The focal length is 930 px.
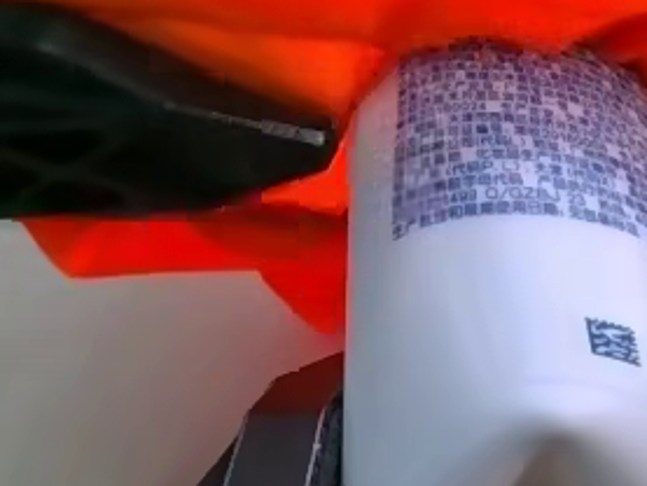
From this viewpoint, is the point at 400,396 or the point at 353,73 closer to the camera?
the point at 400,396

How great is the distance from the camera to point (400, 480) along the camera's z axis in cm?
6.4

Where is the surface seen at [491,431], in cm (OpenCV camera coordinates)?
(1.1, 1.3, 6.1)

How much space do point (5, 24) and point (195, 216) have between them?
0.097 feet

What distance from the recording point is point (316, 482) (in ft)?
0.224

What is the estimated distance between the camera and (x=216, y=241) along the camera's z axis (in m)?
0.121

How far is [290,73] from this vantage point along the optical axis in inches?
3.90

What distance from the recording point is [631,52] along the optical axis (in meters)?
0.096

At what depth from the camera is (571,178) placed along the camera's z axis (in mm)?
78

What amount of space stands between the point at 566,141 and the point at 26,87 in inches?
2.18

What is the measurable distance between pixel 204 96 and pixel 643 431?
0.059 m

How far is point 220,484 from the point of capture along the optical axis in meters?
0.068

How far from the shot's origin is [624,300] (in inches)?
2.68

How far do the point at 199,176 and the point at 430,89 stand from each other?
0.028 metres

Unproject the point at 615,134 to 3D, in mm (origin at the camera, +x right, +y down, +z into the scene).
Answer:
(27, -10, 85)

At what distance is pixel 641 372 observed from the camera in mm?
64

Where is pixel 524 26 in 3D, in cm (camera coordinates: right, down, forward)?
(2.0, -2.1, 9.2)

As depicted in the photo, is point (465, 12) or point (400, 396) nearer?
point (400, 396)
